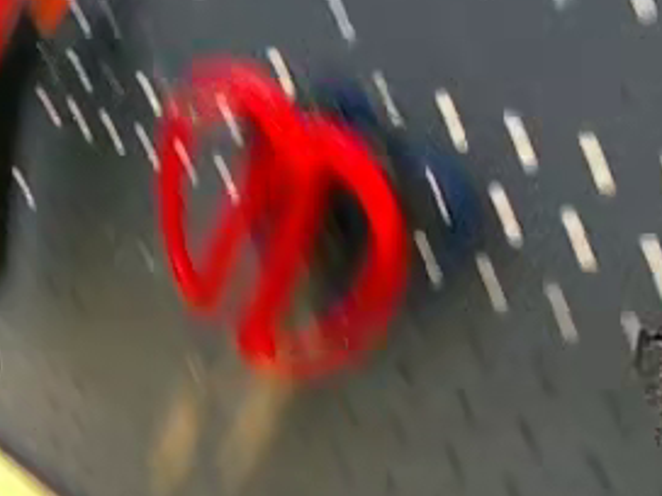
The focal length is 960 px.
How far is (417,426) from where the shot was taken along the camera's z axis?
1.062 feet

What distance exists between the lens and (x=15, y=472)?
1.668ft

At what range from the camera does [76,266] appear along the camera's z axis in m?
0.45

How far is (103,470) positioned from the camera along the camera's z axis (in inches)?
20.01

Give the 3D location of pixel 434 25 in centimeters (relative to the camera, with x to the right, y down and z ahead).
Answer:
(2.9, -6.3, 27.7)

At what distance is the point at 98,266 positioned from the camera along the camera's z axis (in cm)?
43.9

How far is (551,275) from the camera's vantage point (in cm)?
27.4

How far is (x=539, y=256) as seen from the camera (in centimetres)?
27.4

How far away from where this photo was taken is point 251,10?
0.32 m

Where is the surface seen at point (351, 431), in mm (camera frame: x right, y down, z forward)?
(7, 67, 351)

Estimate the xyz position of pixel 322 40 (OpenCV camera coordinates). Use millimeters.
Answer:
(-3, -66, 304)

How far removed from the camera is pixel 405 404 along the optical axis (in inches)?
12.76
